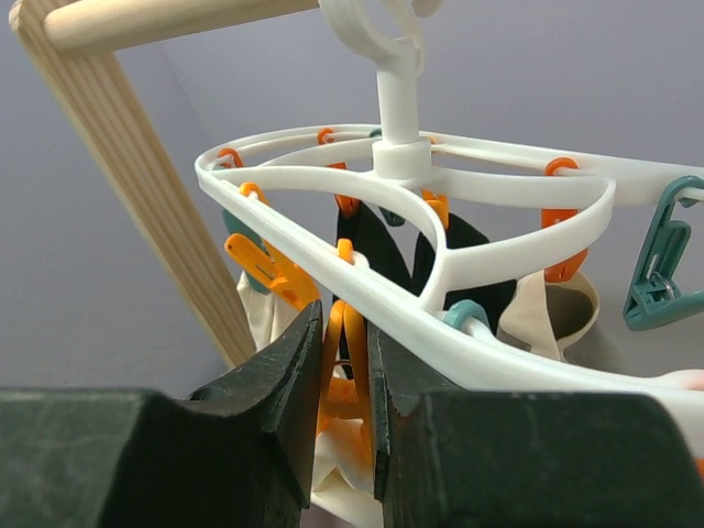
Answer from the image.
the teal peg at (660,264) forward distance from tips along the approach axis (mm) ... 40
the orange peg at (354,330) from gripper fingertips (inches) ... 0.8
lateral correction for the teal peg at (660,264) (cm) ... right 13.7
